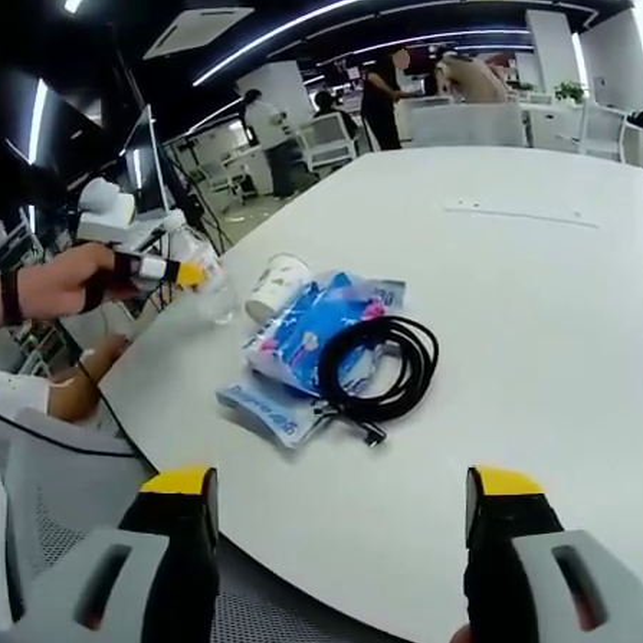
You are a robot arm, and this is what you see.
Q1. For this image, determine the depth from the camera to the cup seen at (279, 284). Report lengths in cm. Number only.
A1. 35.9

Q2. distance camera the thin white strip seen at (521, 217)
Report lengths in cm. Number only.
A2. 41.5

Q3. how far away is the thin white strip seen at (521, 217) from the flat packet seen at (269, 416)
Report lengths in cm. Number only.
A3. 48.6

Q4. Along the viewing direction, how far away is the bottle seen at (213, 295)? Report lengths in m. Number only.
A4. 0.390

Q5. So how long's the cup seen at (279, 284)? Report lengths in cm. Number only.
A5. 9.4

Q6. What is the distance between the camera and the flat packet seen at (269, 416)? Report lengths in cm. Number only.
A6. 26.0

